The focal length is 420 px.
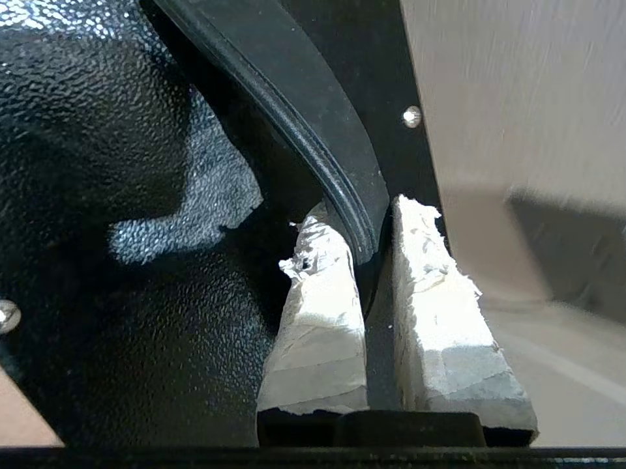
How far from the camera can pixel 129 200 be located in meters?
0.139

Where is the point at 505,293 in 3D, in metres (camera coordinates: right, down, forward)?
(0.206, 0.064, 0.439)

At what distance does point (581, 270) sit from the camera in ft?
1.069

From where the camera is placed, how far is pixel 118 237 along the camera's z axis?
138 millimetres

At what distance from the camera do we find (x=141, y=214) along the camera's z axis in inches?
5.57

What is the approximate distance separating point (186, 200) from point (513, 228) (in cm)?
28.3

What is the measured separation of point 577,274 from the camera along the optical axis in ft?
1.087

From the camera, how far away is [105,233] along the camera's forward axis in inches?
5.30

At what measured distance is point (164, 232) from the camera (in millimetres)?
146

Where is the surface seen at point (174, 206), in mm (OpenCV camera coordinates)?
(-48, -9, 146)

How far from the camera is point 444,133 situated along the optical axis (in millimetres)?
301

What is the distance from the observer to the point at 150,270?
143 millimetres

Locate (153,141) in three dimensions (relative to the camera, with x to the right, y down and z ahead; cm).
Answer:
(-5.1, -3.0, 13.7)
